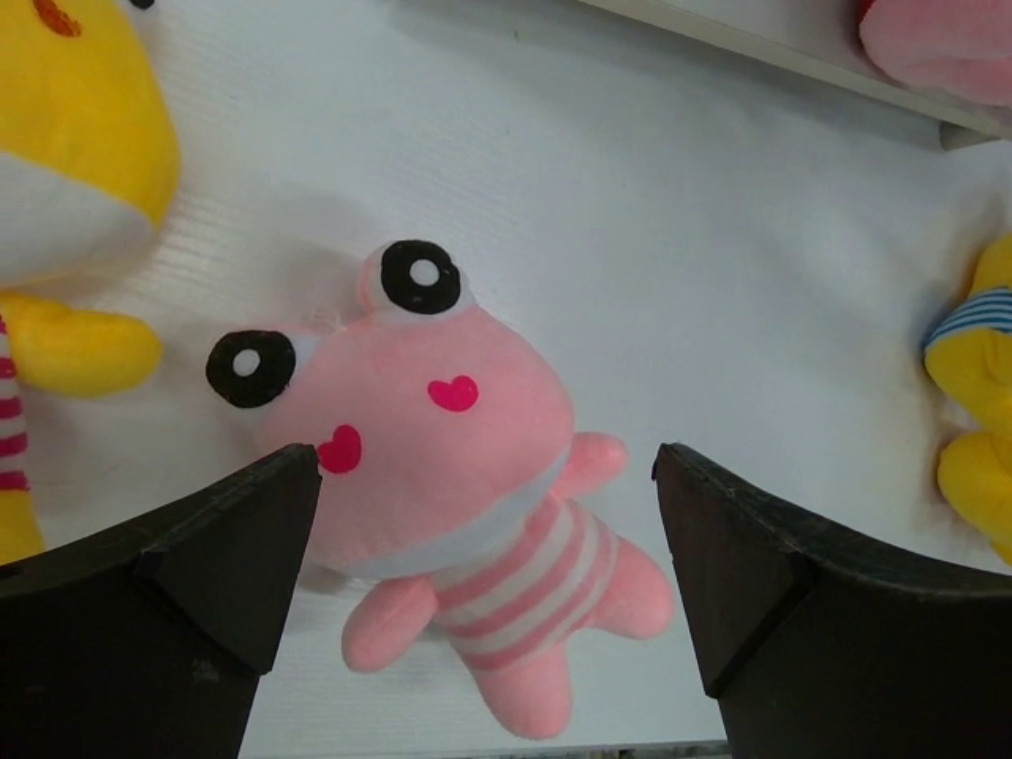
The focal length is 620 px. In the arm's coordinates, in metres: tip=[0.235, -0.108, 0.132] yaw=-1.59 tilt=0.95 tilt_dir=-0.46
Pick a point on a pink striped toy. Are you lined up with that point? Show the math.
Pink striped toy: at (437, 419)
Going straight down, the gripper lands at: (410, 432)
Gap right in the picture ~ 0.009 m
Gap up in the picture ~ 0.003 m
Picture right, in the arm's axes = (cos(yaw), sin(yaw)) = (cos(-1.59), sin(-1.59)) = (-0.019, -1.000)
Picture up, in the arm's axes = (-sin(yaw), cos(yaw)) = (1.000, -0.019)
Move = gap right * picture right + gap up * picture up = 0.009 * (-0.019, -1.000) + 0.003 * (1.000, -0.019) = (0.003, -0.009) m
Target = tip + move = (0.235, -0.108) + (0.003, -0.009) = (0.238, -0.117) m
Distance to move = sqrt(0.003**2 + (-0.009)**2) = 0.009 m
Lined up (within 0.02 m)? 0.009 < 0.02, so yes
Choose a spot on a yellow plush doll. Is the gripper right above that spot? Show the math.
Yellow plush doll: at (89, 151)
Going straight down, the gripper lands at: (410, 432)
Gap right in the picture ~ -0.080 m
Gap up in the picture ~ 0.076 m
Picture right, in the arm's axes = (cos(yaw), sin(yaw)) = (cos(-1.59), sin(-1.59)) = (-0.019, -1.000)
Picture up, in the arm's axes = (-sin(yaw), cos(yaw)) = (1.000, -0.019)
Move = gap right * picture right + gap up * picture up = -0.080 * (-0.019, -1.000) + 0.076 * (1.000, -0.019) = (0.078, 0.079) m
Target = tip + move = (0.235, -0.108) + (0.078, 0.079) = (0.313, -0.029) m
Distance to move = sqrt(0.078**2 + 0.079**2) = 0.111 m
Lined up (within 0.02 m)? 0.111 >= 0.02, so no
